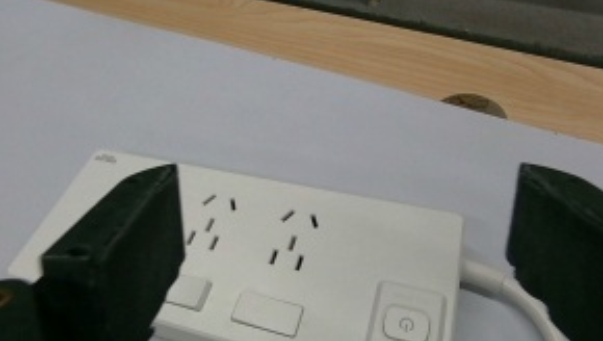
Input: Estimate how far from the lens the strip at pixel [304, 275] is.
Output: Roughly 8.0 inches from the viewpoint.
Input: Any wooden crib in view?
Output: no
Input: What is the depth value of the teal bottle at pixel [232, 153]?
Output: I can't spot any teal bottle.
